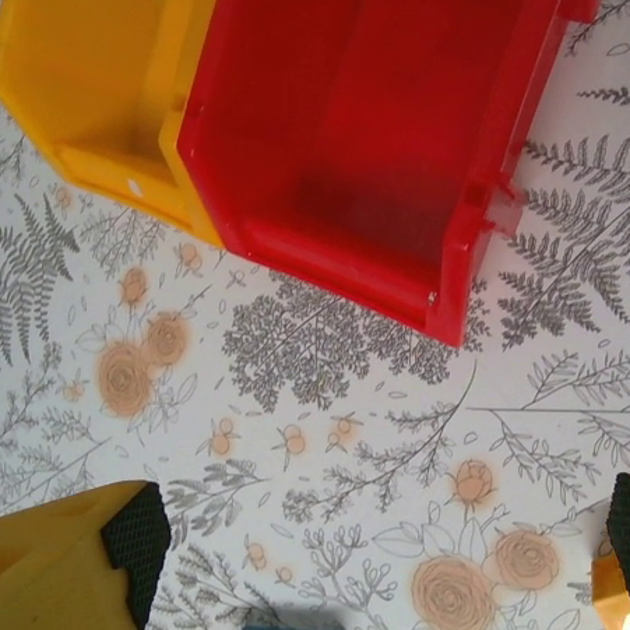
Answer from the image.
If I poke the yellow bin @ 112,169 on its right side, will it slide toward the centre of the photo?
No
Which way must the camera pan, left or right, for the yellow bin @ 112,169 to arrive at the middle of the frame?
Left
